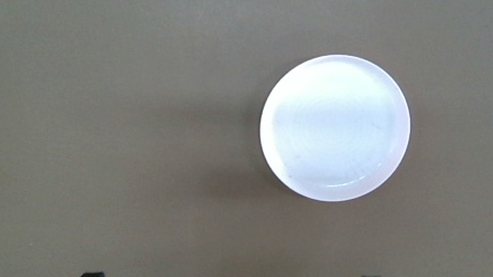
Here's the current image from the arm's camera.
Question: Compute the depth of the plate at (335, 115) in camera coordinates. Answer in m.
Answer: 0.541 m.

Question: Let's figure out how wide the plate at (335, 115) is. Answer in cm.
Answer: 18.5 cm.

